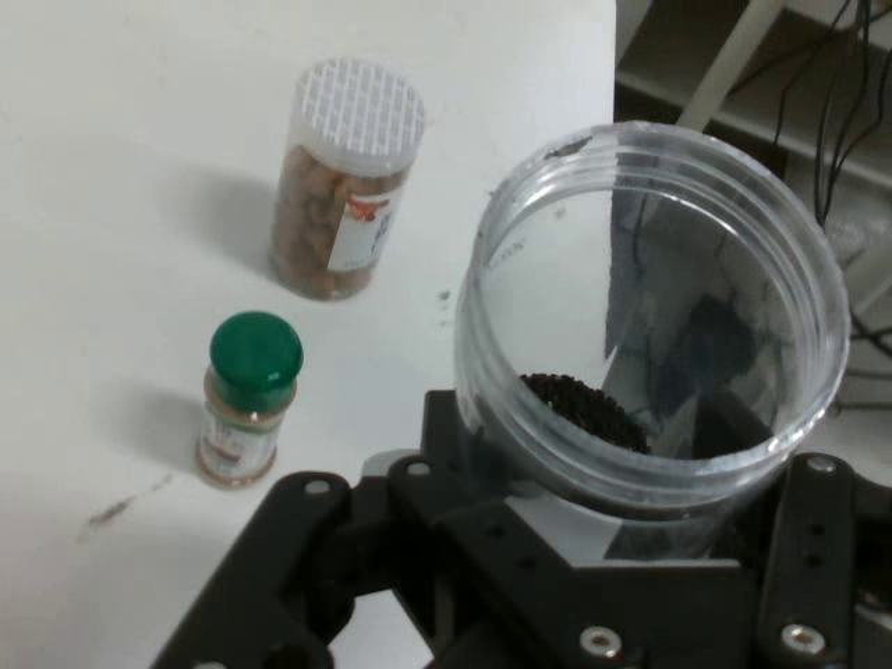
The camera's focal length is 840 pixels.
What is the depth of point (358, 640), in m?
0.381
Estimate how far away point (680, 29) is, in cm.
126.9
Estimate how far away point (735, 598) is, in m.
0.112
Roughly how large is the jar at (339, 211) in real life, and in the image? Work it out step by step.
True size ≈ 13.0 cm
Edge pixels: (322, 298), (369, 63)
Size in the image = √((369 − 322)² + (298 − 63)²) = 240 px
